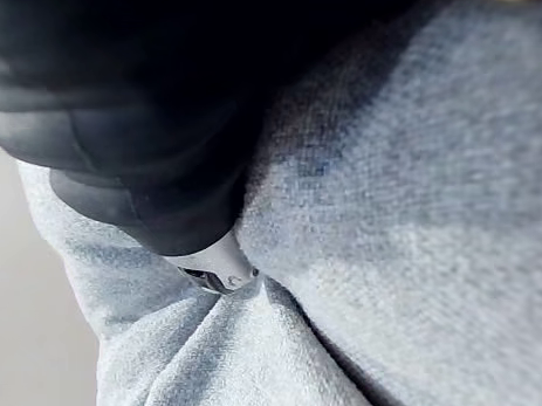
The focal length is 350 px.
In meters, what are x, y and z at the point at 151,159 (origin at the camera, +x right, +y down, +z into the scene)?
(-0.020, -0.007, 0.060)

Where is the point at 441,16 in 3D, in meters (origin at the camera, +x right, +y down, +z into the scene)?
(0.024, -0.026, 0.051)

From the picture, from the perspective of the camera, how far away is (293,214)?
69 mm

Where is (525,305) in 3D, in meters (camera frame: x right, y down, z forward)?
(0.033, 0.014, 0.047)

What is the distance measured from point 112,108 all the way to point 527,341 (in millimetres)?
66

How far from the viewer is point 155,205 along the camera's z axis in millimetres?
68

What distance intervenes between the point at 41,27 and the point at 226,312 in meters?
0.084

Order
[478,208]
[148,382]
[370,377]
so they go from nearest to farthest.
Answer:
[478,208] < [370,377] < [148,382]

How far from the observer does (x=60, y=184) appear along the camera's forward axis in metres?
0.070

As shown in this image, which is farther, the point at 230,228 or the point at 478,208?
the point at 230,228

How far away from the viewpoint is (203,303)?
117mm

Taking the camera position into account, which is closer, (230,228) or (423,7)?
(423,7)

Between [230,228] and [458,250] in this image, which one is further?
[230,228]

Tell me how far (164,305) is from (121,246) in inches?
1.15

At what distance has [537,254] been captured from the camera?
4.5 cm

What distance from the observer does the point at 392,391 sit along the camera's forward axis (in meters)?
0.069

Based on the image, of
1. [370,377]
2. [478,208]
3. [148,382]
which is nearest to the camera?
[478,208]

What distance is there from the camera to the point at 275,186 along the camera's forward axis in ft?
0.229

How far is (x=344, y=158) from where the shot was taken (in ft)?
0.205

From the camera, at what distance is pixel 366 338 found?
0.226 feet

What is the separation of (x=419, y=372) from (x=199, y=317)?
0.075 m

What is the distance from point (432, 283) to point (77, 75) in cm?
5.9

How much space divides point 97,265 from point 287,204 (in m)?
0.080
